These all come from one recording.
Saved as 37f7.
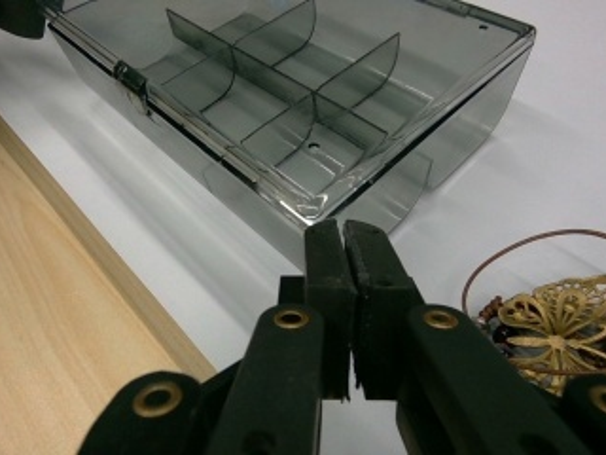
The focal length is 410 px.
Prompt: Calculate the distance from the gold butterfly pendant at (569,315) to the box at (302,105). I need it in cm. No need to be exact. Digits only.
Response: 13

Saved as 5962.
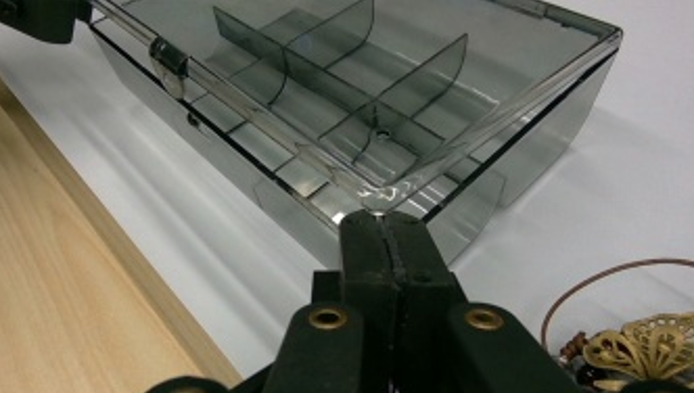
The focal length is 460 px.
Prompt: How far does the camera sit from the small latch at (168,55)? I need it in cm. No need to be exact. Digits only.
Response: 17

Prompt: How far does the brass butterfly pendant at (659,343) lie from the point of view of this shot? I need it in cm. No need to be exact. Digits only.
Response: 12

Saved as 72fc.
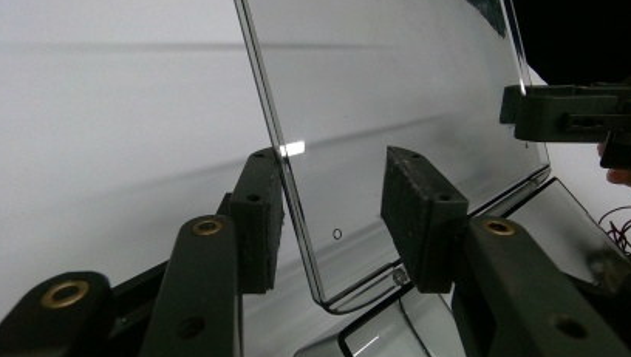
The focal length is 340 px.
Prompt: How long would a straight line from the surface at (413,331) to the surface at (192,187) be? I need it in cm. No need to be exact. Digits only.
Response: 12

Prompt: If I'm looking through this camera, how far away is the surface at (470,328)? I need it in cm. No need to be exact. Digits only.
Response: 6

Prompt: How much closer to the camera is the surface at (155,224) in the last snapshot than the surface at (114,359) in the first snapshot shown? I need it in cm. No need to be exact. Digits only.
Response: 4

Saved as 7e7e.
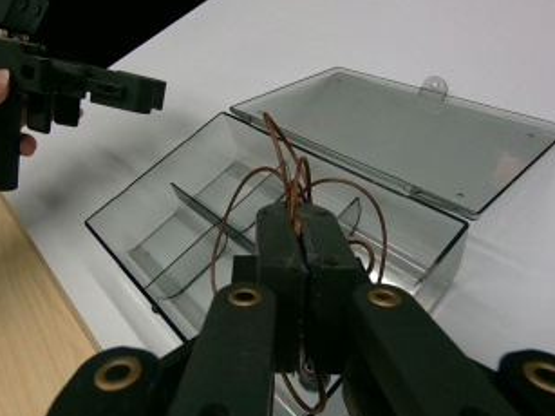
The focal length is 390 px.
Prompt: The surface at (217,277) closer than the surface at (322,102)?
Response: Yes.

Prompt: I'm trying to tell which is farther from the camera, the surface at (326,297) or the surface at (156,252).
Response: surface at (156,252)

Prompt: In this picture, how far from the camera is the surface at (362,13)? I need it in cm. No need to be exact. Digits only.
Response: 41

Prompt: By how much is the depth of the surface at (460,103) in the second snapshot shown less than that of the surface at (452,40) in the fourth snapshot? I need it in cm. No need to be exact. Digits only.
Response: 13

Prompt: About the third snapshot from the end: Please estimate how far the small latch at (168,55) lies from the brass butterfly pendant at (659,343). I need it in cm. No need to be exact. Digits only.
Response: 18

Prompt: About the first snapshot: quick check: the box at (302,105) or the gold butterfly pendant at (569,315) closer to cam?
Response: gold butterfly pendant

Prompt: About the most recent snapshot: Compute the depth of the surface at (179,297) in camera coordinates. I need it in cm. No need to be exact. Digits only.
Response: 24

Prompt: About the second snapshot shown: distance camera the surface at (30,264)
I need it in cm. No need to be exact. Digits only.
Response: 20

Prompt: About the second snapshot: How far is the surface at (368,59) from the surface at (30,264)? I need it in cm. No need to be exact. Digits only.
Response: 19

